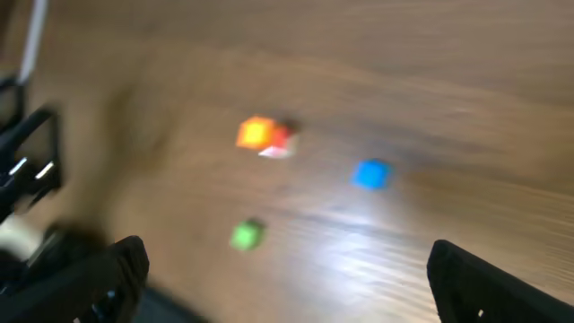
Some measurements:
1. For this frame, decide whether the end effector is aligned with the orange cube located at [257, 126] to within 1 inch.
No.
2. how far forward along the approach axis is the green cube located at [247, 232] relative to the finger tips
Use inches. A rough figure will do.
8 inches.
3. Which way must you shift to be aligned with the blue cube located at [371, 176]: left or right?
Right.
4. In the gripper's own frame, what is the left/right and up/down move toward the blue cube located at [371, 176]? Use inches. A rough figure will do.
Right 3 inches, then down 3 inches.
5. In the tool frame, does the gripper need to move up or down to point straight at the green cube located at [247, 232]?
Down.
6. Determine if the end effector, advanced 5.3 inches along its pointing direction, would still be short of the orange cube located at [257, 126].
Yes.
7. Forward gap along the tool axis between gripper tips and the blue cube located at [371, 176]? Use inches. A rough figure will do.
8 inches.
